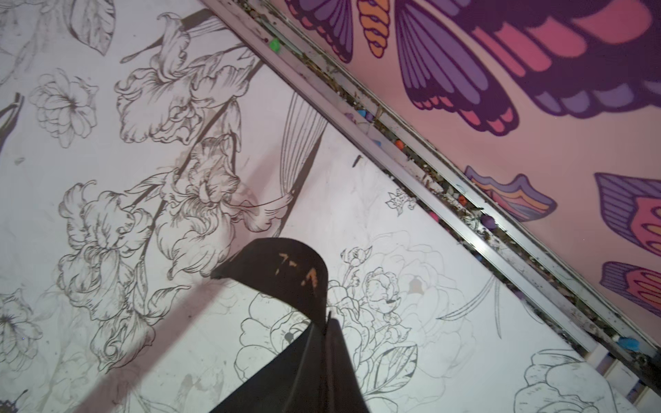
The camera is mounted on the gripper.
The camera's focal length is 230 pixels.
Please compute the straight-line distance between the spot at (433, 249) and the metal rail at (451, 224). (in inches) Answer in JSON.
Answer: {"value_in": 1.3}
Distance, the spot at (58, 25) to the spot at (193, 360), in inches? Answer in JSON.
Answer: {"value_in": 11.6}
Camera-to-metal rail at (451, 224) range, in inches? Answer in JSON.
Answer: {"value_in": 7.8}
Quick one: depth of the spot at (193, 360), in inches? Answer in JSON.
Answer: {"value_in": 7.2}
How far off is the spot at (114, 169) from the spot at (334, 162), in inches? Answer in JSON.
Answer: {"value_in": 7.3}
how far is the spot at (179, 35) from the spot at (122, 195) in real life
(in inches) Answer in JSON.
Answer: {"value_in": 5.4}
